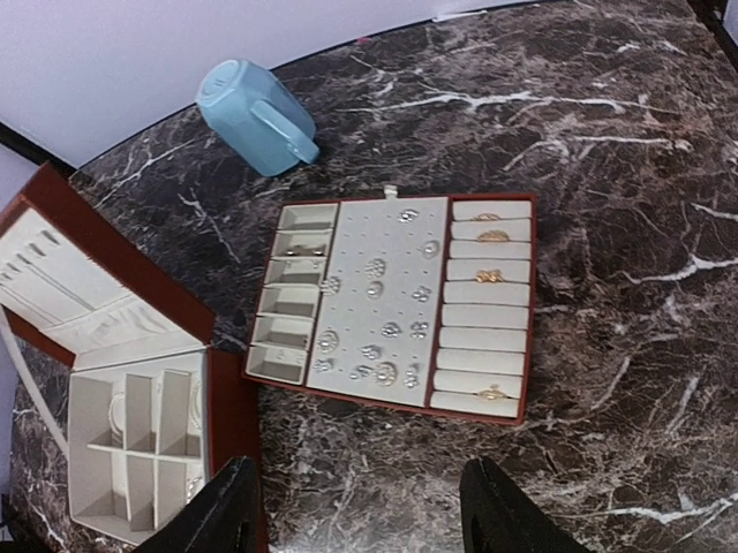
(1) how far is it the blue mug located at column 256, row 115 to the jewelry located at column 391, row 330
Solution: About 215 mm.
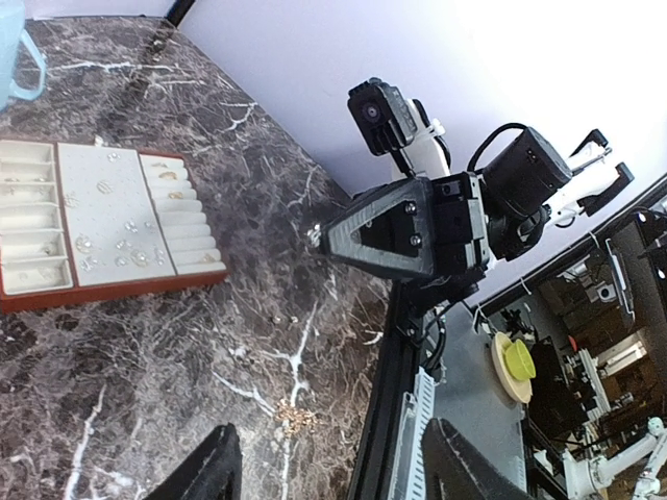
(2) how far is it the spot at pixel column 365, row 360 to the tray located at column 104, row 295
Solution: About 318 mm.
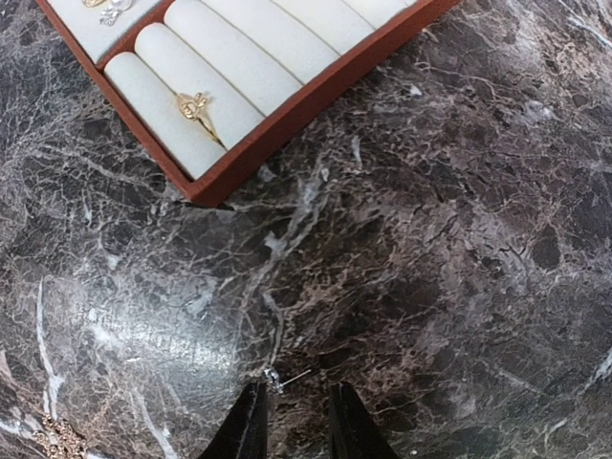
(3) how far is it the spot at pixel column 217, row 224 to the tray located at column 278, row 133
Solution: About 36 mm.
